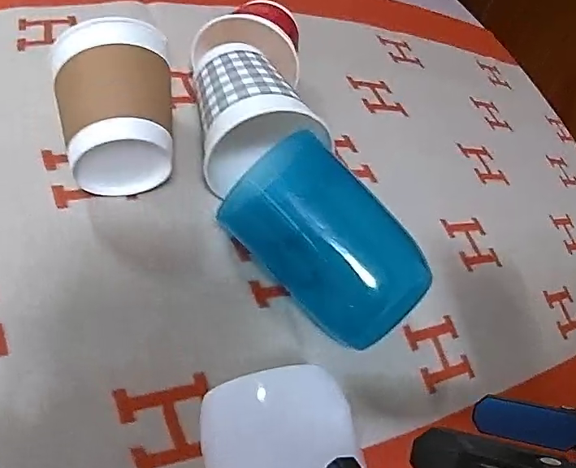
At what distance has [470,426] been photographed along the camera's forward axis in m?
0.28

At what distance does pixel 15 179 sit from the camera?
9.73 inches

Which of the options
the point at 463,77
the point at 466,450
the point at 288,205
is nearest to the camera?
the point at 466,450

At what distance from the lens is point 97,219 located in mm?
253

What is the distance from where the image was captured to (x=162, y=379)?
0.22 m

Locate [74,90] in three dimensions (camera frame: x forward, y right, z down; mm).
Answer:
(236, -105, -78)

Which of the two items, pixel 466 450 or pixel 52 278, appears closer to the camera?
pixel 466 450

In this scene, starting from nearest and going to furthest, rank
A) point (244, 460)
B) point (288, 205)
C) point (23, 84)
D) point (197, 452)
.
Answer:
point (244, 460)
point (197, 452)
point (288, 205)
point (23, 84)

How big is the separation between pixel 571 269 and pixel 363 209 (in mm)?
301

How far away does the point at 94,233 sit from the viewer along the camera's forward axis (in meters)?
0.25

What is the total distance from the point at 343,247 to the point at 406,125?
0.734ft

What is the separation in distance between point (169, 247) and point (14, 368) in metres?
0.10

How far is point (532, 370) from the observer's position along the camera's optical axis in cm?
33.0

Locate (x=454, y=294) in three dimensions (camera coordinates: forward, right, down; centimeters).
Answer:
(33.2, 11.6, 3.6)

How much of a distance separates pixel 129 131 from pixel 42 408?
0.14m

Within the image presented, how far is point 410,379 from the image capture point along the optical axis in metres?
0.28

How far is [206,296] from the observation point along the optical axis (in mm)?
253

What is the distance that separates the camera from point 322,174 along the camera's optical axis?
246 mm

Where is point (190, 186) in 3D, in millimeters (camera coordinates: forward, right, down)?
(289, -56, -28)

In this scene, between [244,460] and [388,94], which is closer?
[244,460]

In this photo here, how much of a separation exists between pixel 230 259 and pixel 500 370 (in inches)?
7.85

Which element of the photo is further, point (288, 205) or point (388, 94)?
point (388, 94)

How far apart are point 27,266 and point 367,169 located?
0.24 metres
